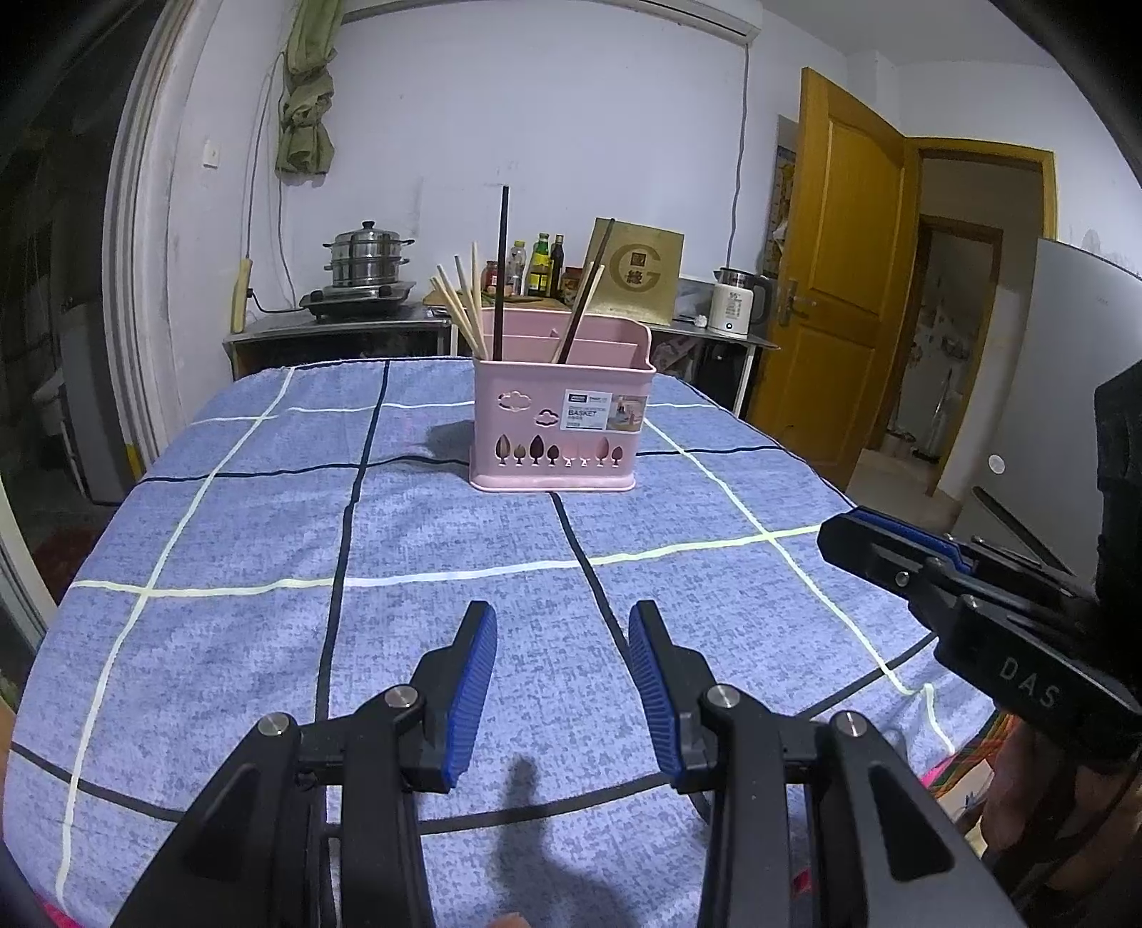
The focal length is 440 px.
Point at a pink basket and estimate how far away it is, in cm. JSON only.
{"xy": [553, 427], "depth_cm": 35.1}
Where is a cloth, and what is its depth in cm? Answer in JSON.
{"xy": [204, 617], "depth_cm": 19.6}
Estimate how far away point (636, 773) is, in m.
0.170
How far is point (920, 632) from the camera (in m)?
0.250
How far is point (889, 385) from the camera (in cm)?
261.2
